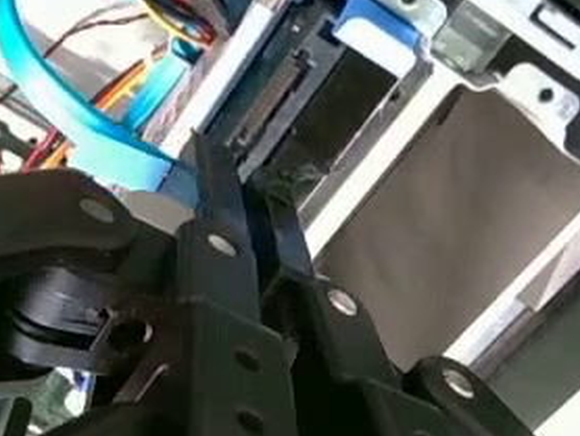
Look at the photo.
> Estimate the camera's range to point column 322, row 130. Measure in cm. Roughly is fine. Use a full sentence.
Point column 322, row 130 sits 18 cm from the camera.
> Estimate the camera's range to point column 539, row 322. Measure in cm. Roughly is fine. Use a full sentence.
Point column 539, row 322 sits 19 cm from the camera.
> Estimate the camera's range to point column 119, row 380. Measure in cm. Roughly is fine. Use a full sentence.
Point column 119, row 380 sits 11 cm from the camera.
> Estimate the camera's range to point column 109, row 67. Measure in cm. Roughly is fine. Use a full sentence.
Point column 109, row 67 sits 33 cm from the camera.
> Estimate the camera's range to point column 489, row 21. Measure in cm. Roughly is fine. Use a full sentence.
Point column 489, row 21 sits 17 cm from the camera.
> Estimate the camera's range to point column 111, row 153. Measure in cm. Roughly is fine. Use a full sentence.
Point column 111, row 153 sits 16 cm from the camera.
